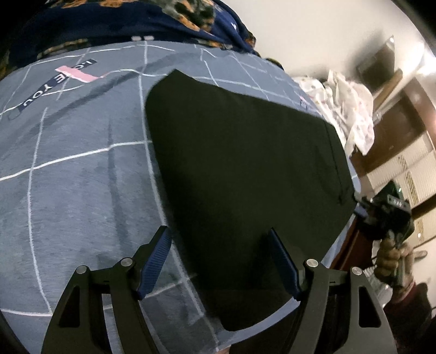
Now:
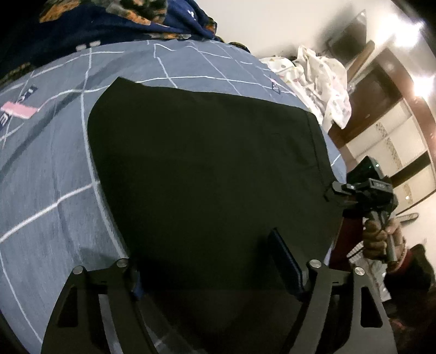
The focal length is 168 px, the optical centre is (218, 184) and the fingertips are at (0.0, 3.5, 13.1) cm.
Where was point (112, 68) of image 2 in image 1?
[167, 61]
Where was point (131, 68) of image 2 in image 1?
[181, 65]
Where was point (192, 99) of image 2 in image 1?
[231, 98]
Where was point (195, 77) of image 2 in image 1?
[234, 83]
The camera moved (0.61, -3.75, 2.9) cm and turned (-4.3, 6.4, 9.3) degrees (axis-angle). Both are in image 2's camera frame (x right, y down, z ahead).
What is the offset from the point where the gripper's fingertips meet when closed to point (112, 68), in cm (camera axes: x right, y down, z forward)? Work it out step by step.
Same point in image 1: (167, 61)
Lens distortion: too large to triangulate
Depth by eye ≈ 15.4 cm
Right of the camera ≈ -14.5 cm
Down from the camera ≈ -16.0 cm
Offset = (right, down, depth) − fingertips = (-14.5, -16.0, 15.4) − (0.0, 3.5, 13.1) = (-14.5, -19.5, 2.3) cm
If I closed now, would that point be between the fingertips? no
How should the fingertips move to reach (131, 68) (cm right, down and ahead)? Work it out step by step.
Same point in image 1: (181, 65)
Lens distortion: too large to triangulate
Depth by eye ≈ 17.0 cm
Right of the camera ≈ -12.2 cm
Down from the camera ≈ -16.4 cm
Offset = (right, down, depth) − fingertips = (-12.2, -16.4, 17.0) − (0.0, 3.5, 13.1) = (-12.2, -19.9, 3.9) cm
If I closed now, would that point be between the fingertips? no
